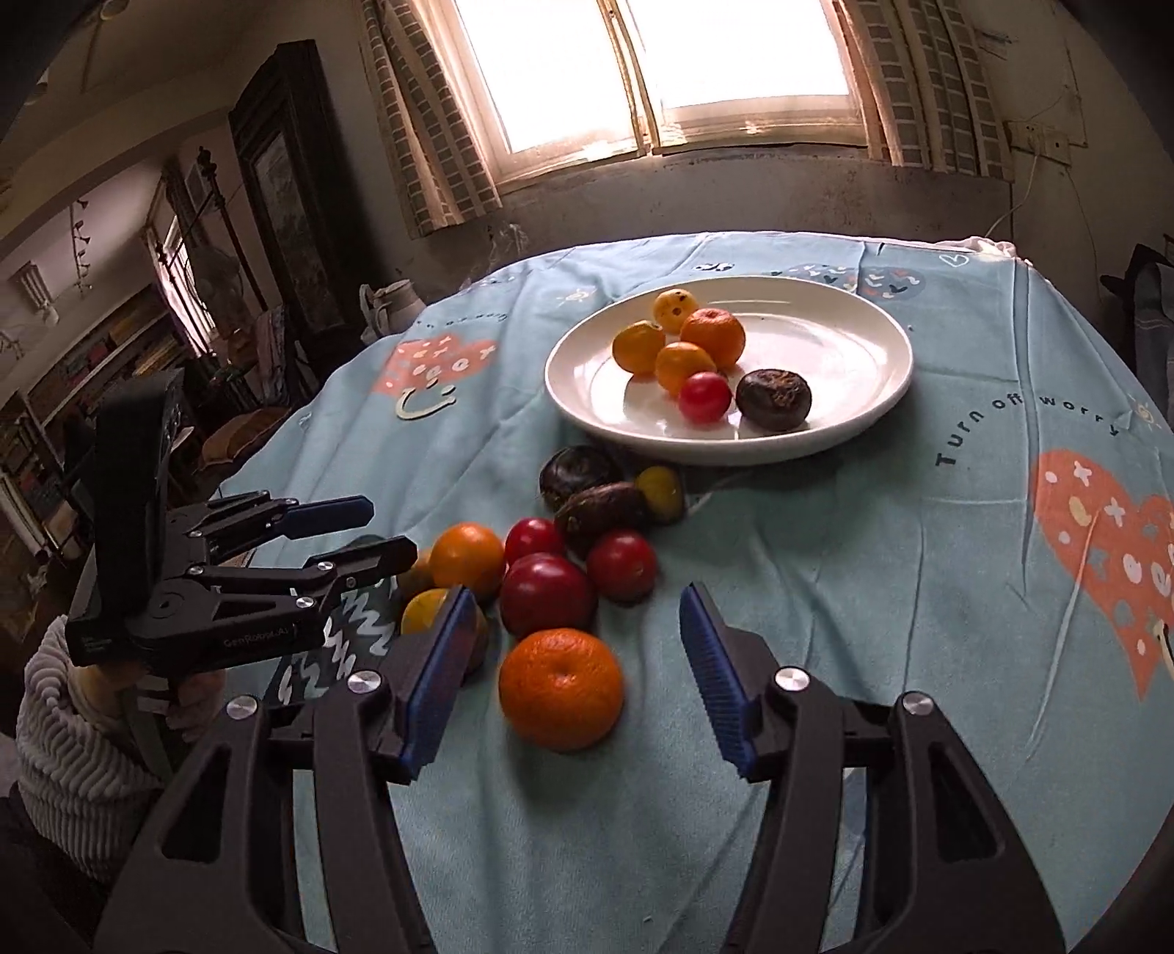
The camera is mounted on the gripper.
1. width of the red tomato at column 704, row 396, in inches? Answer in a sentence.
Measured across, the red tomato at column 704, row 396 comes to 1.2 in.
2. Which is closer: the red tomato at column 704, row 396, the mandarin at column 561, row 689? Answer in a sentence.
Of the red tomato at column 704, row 396 and the mandarin at column 561, row 689, the shallower in depth is the mandarin.
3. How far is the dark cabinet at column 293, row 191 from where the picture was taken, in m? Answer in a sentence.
The dark cabinet at column 293, row 191 sits 1.170 m from the camera.
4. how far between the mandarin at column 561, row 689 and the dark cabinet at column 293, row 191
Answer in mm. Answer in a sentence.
The distance from the mandarin at column 561, row 689 to the dark cabinet at column 293, row 191 is 1873 mm.
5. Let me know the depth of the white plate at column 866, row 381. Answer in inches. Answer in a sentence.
The white plate at column 866, row 381 is at a depth of 9.4 in.
